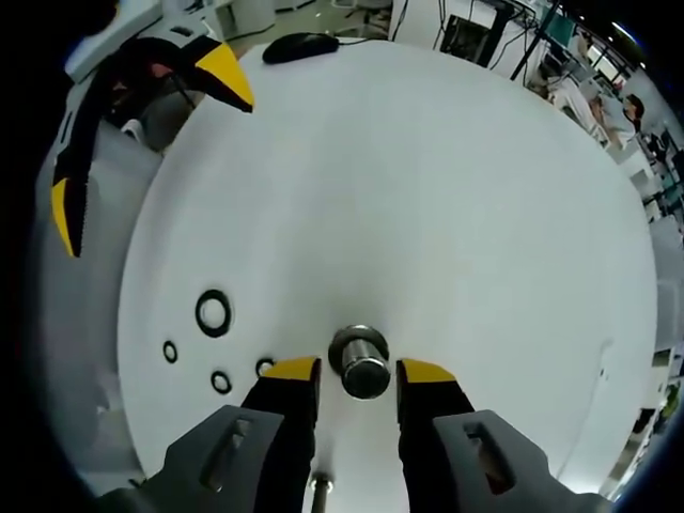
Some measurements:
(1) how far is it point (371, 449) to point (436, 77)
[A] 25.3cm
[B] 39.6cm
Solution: B
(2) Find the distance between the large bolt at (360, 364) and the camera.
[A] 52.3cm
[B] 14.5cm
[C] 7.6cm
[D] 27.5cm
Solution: C
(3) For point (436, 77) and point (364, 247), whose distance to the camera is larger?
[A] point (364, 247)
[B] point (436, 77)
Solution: B
